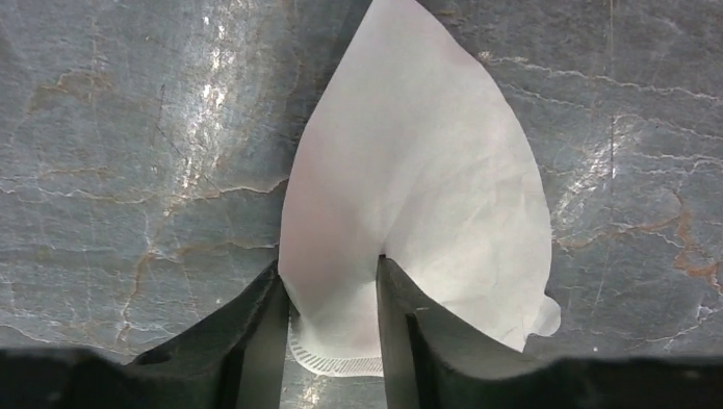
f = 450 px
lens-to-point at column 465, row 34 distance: 0.119 m
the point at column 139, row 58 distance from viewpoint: 0.117 m
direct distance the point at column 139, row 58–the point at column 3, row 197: 0.065 m
